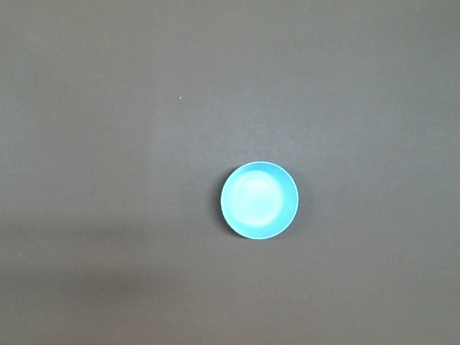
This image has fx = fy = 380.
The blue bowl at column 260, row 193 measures 12.2 cm across.
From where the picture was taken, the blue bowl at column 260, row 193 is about 62.4 cm away.
